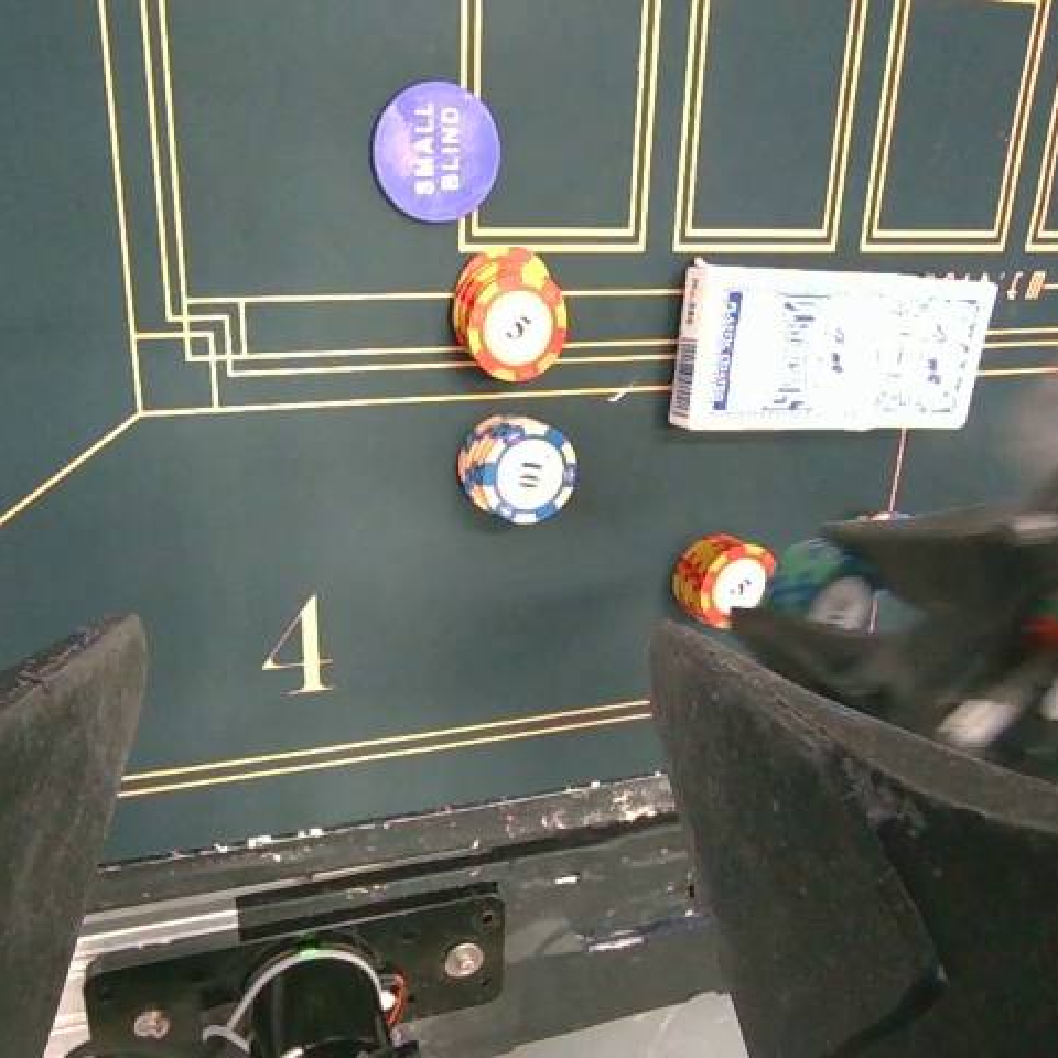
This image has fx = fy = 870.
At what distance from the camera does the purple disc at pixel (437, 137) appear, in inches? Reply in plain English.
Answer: In camera coordinates, the purple disc at pixel (437, 137) has a depth of 12.3 inches.
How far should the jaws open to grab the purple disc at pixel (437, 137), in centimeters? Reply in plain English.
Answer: The purple disc at pixel (437, 137) is roughly 4.7 centimeters across.
